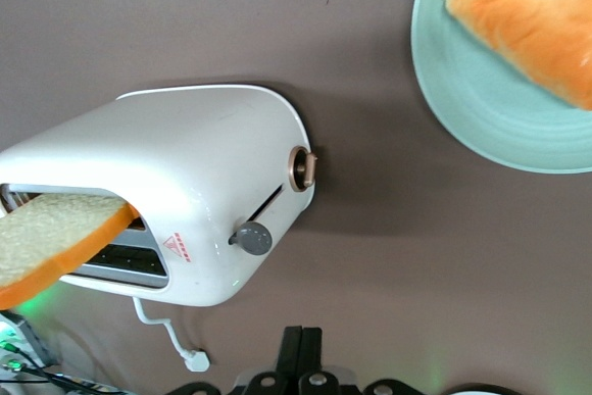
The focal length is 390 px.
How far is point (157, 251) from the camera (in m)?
0.28
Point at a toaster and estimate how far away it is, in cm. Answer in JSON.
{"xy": [183, 178], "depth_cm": 24.1}
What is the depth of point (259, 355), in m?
0.60
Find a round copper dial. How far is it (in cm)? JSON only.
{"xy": [303, 167], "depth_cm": 33.9}
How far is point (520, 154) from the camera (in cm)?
29.5
